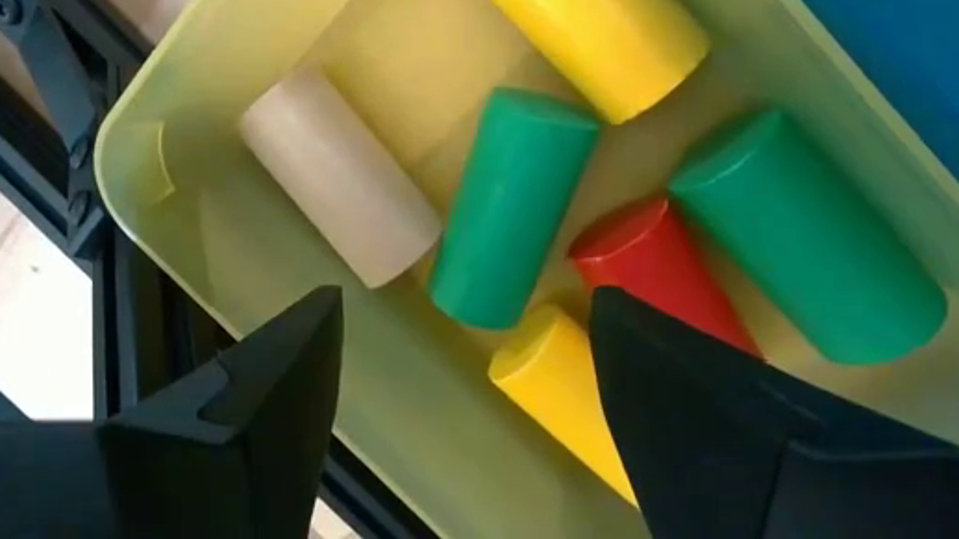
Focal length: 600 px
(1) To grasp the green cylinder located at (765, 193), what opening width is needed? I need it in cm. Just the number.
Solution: 3.0
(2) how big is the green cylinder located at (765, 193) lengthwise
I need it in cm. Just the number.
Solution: 6.5
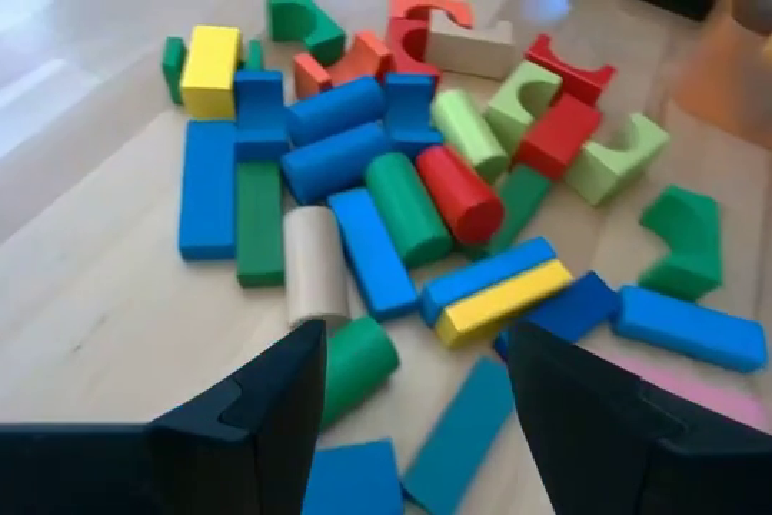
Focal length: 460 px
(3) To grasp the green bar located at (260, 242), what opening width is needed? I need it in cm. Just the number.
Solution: 2.3
